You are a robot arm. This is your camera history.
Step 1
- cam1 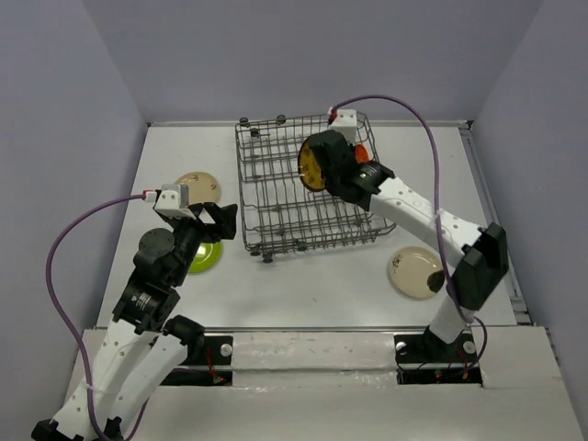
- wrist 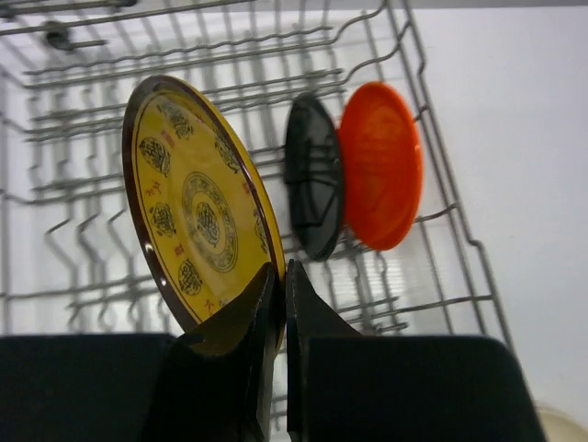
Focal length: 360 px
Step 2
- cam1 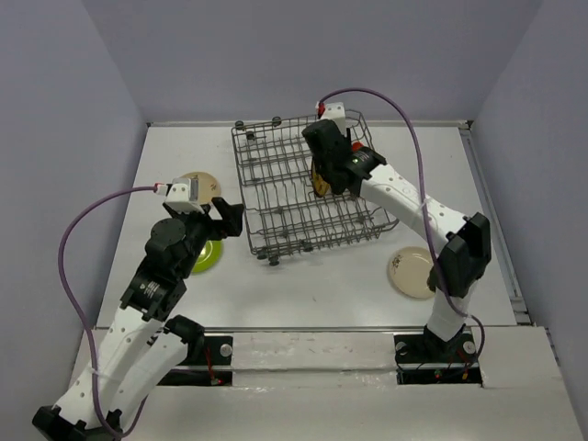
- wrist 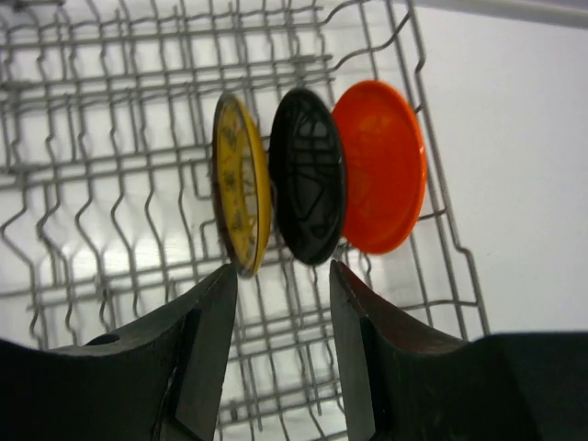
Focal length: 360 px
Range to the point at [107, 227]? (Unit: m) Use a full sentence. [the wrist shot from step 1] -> The depth of the point at [107, 227] is 0.39 m.
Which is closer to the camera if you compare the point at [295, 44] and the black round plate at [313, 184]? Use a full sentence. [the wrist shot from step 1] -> Between the black round plate at [313, 184] and the point at [295, 44], the nearer to the camera turns out to be the black round plate at [313, 184].
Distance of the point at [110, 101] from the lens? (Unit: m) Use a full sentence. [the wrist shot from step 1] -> The point at [110, 101] is at a depth of 0.43 m.
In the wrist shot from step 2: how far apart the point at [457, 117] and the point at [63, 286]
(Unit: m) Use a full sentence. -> The distance of the point at [457, 117] from the point at [63, 286] is about 0.46 m.
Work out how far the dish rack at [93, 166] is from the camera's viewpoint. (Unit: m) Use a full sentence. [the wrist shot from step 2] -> The distance from the camera to the dish rack at [93, 166] is 0.35 m.
